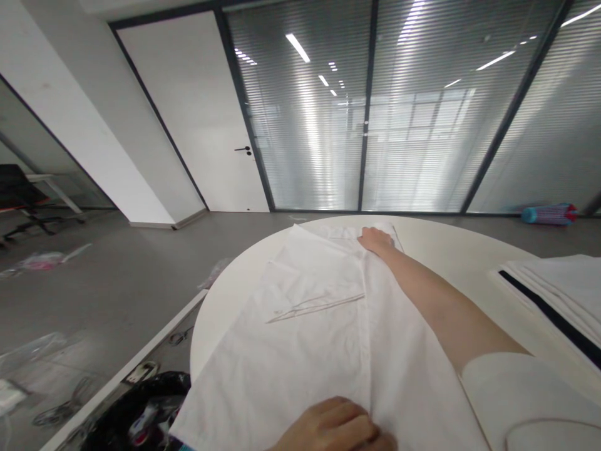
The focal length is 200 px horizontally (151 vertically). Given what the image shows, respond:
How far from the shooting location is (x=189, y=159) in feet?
7.814

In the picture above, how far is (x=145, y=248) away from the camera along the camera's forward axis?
2188 mm

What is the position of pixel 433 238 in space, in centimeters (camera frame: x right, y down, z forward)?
(39.6, 5.2, 55.7)

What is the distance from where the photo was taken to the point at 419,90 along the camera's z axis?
533.8 cm

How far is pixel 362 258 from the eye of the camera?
19.59 inches

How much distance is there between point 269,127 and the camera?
2373mm

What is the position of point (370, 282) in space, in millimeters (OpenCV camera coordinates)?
(152, 161, 415)

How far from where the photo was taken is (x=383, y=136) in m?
5.557

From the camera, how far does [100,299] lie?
1.474 meters

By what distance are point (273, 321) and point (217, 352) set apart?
10.2cm

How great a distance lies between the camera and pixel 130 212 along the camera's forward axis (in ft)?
8.752

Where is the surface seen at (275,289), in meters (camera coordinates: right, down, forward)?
(-0.054, 0.190, 0.449)

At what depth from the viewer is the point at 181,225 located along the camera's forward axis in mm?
2555

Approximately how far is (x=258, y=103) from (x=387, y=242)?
2140 millimetres
